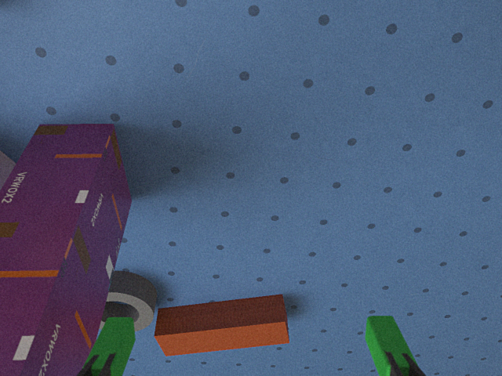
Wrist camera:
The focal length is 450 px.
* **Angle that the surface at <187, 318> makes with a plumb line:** 0°
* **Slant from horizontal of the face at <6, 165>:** 90°
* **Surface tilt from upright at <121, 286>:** 0°
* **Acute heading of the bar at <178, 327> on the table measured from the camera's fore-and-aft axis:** 82°
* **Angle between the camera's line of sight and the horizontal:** 49°
